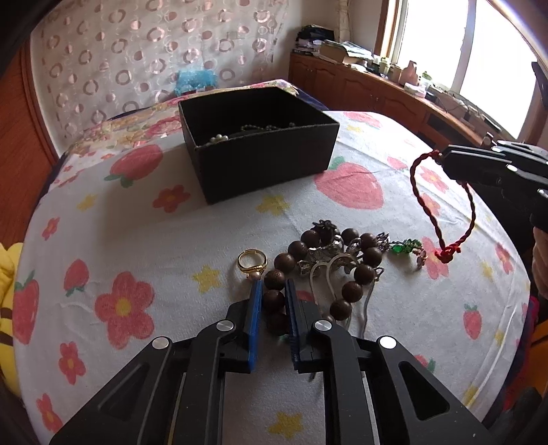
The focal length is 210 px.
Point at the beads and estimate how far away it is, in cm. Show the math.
Position in the image: (353, 291)
Edge pixels: (346, 301), (357, 283)
Size in the image = √((357 - 346)² + (301 - 283)²) = 21 px
Real size ≈ 1.2 cm
Distance = focal length × real size / size in the image = 210 × 1.2 / 21 = 12.0 cm
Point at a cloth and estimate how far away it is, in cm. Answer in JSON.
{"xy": [171, 240], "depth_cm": 14.7}
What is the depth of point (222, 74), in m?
1.483
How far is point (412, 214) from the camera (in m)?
0.183
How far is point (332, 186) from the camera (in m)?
0.194
